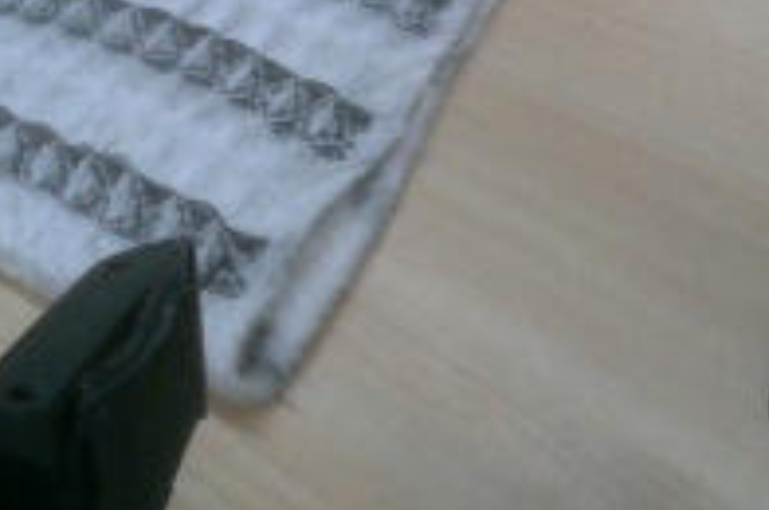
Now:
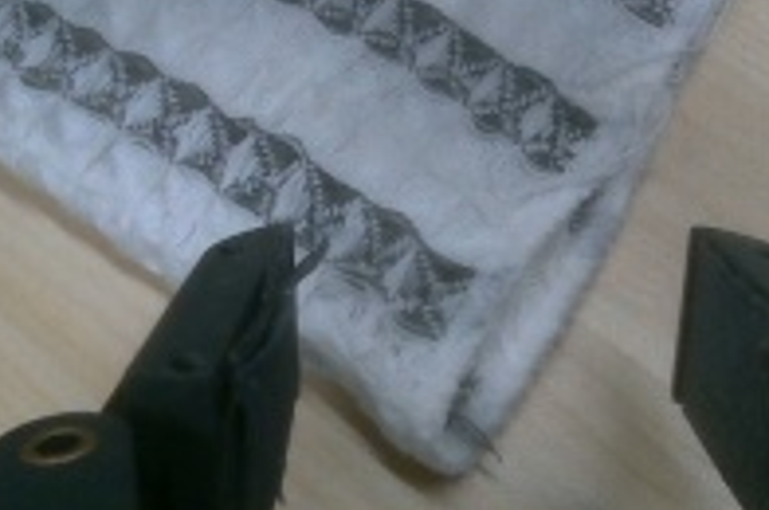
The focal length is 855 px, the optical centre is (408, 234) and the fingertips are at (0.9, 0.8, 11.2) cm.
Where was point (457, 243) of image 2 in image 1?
[253, 221]
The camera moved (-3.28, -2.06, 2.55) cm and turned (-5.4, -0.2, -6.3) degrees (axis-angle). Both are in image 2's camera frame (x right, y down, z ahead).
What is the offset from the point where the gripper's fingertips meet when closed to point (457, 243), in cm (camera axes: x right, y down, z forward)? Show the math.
In image 1: (253, 221)
Lens distortion: small
Without the rotation = (253, 221) rotated by (5.4, 0.2, 6.3) degrees = (262, 123)
Parallax in x = 262 - 457 = -195 px
Pixels from centre = 262 - 408 = -146 px
Depth = (focal length * move right - pixels from centre * move ahead) / parallax = (855 * (-3.28) - (-146) * 2.55) / (-195) = (-2804.4 - (-372.3)) / (-195) = -2432.1 / (-195) = 12.5 cm
Right of the camera = (x - centre x) * depth / focal length = (457 - 408) * 12.5 / 855 = 0.7 cm
Down from the camera = (y - centre y) * depth / focal length = (243 - 234) * 12.5 / 855 = 0.1 cm
From the fingertips = (right, down, depth) - fingertips = (0.7, 0.1, 12.5) - (0.9, 0.8, 11.2) = (-0.2, -0.7, 1.3) cm
Between the fingers? maybe
